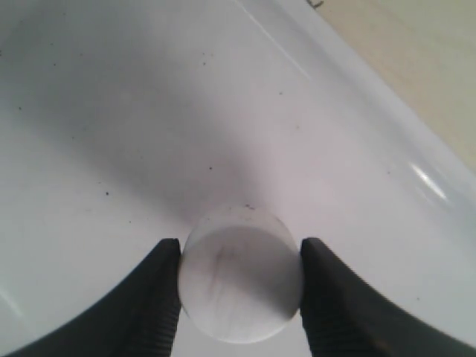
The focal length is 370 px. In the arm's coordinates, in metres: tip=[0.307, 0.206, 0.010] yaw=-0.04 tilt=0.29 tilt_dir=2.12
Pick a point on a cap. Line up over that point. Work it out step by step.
Cap: pixel (239, 285)
Spot straight below the gripper: (241, 267)
Error right in the picture: about 0.003 m
Error up in the picture: about 0.004 m
Picture right, in the arm's axes = (cos(yaw), sin(yaw)) = (cos(-0.04), sin(-0.04)) = (0.999, -0.040)
Picture up, in the arm's axes = (-sin(yaw), cos(yaw)) = (0.040, 0.999)
Move = error right * picture right + error up * picture up = 0.003 * (0.999, -0.040) + 0.004 * (0.040, 0.999) = (0.003, 0.004) m
Goal = tip + move = (0.307, 0.206) + (0.003, 0.004) = (0.310, 0.210) m
Length of the move = sqrt(0.003^2 + 0.004^2) = 0.005 m
Lined up to begin with (within 0.02 m)? 0.005 < 0.02, so yes
